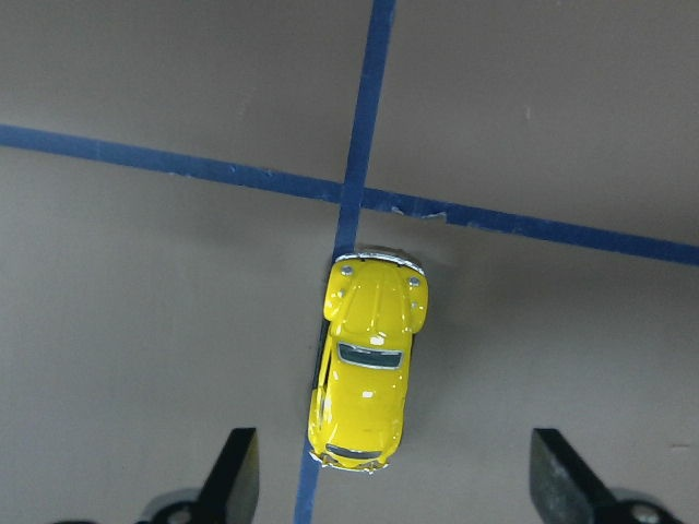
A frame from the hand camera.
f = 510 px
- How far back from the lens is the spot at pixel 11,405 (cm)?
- 26.6cm from the camera.
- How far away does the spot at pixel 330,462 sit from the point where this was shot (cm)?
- Roughly 24.1cm.
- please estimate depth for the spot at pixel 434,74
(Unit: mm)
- Its depth is about 227mm.
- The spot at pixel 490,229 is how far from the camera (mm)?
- Looks like 243mm.
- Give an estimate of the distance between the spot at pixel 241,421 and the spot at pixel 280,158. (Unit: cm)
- roughly 13.9cm
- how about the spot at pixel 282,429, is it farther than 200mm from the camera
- yes
